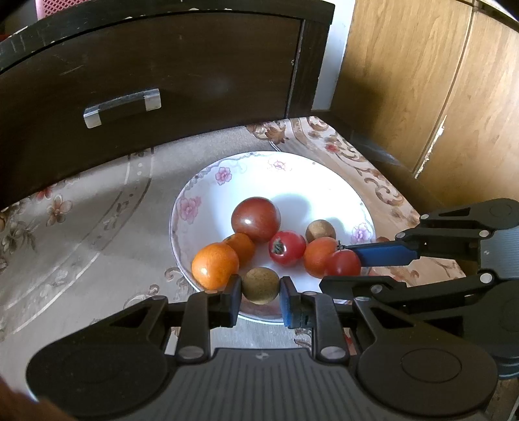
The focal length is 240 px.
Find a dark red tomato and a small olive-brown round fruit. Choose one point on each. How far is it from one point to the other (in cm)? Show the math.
Dark red tomato: pixel (287, 246), depth ~ 19.2 cm
Small olive-brown round fruit: pixel (260, 284), depth ~ 14.8 cm
Offset in the image plane ~ 2.9 cm
Depth offset = 19.2 - 14.8 = 4.4 cm
Total distance = sqrt(offset in the image plane**2 + depth offset**2) = sqrt(2.9**2 + 4.4**2) = 5.3 cm
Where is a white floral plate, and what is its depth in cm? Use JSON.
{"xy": [307, 192], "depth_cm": 25.8}
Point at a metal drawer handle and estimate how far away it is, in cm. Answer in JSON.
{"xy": [136, 103], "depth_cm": 21.4}
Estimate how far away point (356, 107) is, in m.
0.751
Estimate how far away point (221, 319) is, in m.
0.107
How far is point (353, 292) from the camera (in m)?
0.137
